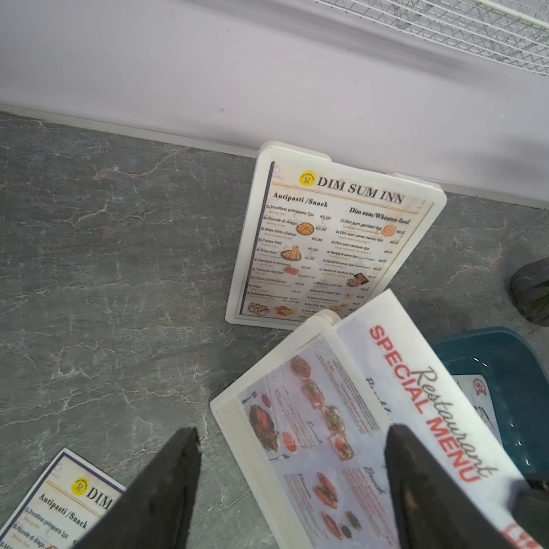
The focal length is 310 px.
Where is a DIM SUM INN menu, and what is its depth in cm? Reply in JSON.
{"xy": [336, 222], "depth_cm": 28.1}
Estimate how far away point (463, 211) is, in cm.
60.5
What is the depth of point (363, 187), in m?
0.255
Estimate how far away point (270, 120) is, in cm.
48.7
